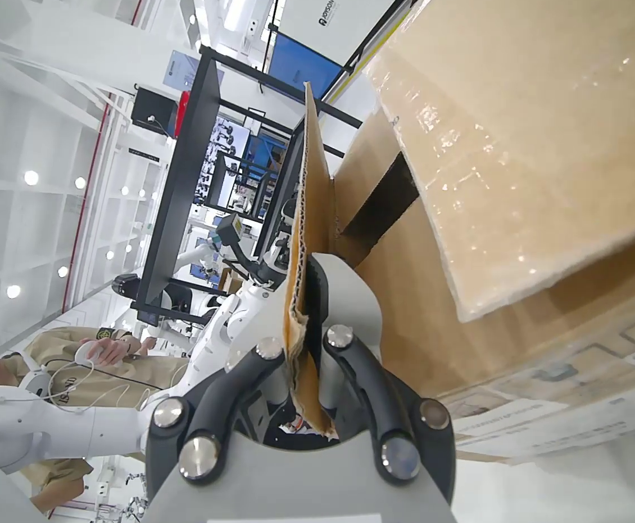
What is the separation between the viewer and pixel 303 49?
310.2 centimetres

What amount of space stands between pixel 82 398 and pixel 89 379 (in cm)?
5.2

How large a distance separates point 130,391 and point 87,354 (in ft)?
0.58

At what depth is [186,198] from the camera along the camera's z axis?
949 millimetres

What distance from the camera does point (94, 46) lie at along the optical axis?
121.05 inches

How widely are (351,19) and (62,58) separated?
3.53 meters

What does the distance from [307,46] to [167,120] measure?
6.593 ft

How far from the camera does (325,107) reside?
836 millimetres

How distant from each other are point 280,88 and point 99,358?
96.2cm

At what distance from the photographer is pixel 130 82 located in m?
3.31

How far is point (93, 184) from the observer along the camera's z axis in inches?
189.70

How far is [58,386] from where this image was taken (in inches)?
27.53

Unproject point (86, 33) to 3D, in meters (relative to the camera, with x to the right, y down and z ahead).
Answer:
(-2.842, -2.805, 3.005)

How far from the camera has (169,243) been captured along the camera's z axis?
2.945 feet

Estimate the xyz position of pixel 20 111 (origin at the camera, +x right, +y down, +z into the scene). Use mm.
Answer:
(-4086, -2060, 3325)

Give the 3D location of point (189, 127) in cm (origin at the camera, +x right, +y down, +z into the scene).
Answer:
(-37.8, -38.2, 77.2)

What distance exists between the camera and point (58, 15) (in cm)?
285.8
